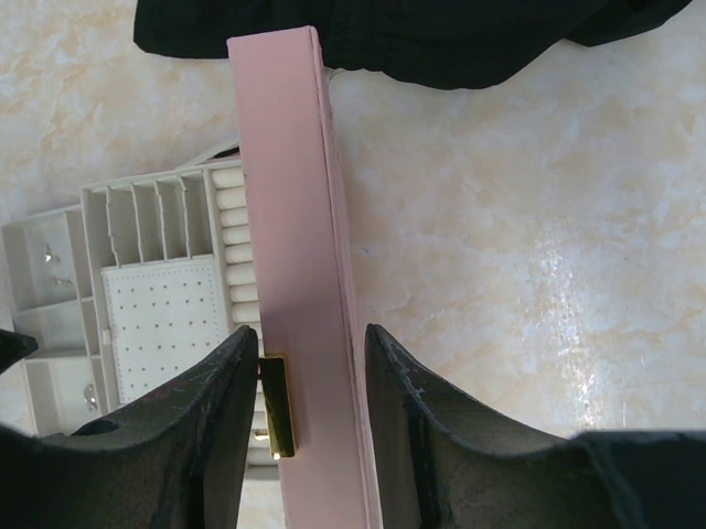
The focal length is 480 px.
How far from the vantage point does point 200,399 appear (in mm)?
84

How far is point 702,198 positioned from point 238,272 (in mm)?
320

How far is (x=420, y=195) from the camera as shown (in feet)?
1.236

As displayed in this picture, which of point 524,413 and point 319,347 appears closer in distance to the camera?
point 319,347

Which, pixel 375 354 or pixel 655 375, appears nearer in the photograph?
pixel 375 354

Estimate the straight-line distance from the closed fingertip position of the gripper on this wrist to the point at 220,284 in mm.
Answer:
186

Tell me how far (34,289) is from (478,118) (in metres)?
0.445

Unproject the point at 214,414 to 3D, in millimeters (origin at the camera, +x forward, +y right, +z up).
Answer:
(85, -25, -27)

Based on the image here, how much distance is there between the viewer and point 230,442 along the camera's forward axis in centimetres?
9.5

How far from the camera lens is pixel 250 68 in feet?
0.461

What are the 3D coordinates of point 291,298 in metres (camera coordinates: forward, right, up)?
(0.146, -0.019, -0.010)

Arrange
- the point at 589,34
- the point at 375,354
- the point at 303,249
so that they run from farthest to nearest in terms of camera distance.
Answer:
the point at 589,34 > the point at 303,249 > the point at 375,354

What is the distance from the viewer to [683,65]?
33.6 centimetres

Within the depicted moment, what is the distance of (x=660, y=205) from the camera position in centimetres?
34.4

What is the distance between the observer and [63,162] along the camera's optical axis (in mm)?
440

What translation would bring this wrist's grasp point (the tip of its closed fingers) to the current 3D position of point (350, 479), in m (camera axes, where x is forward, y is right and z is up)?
(0.000, 0.012, -0.046)

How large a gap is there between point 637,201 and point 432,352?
182mm

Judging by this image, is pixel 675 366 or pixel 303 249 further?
pixel 675 366

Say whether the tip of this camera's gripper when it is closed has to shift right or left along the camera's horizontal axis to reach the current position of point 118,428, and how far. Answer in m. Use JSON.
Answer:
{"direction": "left", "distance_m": 0.022}

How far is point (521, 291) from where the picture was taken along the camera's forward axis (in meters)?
0.367

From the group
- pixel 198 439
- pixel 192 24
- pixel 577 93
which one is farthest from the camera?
pixel 192 24

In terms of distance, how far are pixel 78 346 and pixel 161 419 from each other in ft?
1.469

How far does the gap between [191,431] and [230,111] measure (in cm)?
37.7

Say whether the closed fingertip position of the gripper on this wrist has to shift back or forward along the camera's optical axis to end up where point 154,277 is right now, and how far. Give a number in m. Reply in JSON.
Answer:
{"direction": "forward", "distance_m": 0.188}

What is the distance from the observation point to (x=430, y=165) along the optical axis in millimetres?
374

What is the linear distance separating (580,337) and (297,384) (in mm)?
282

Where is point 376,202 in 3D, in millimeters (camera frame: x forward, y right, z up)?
(384, 18, 50)
